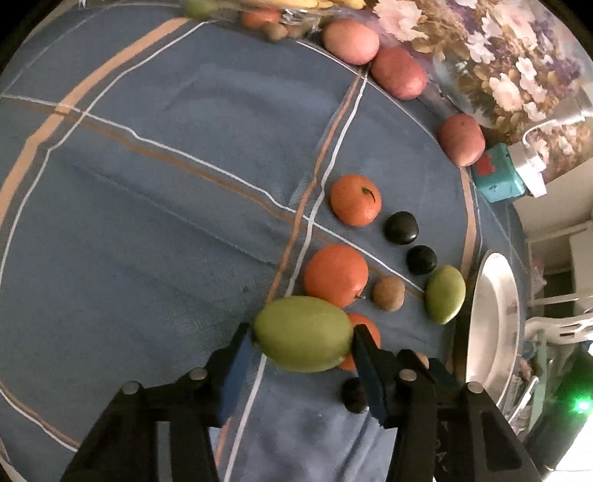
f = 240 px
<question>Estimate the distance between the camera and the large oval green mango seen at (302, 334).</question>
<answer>0.101 m</answer>
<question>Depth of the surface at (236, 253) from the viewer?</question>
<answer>0.130 m</answer>
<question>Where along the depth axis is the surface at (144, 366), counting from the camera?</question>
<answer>0.094 m</answer>
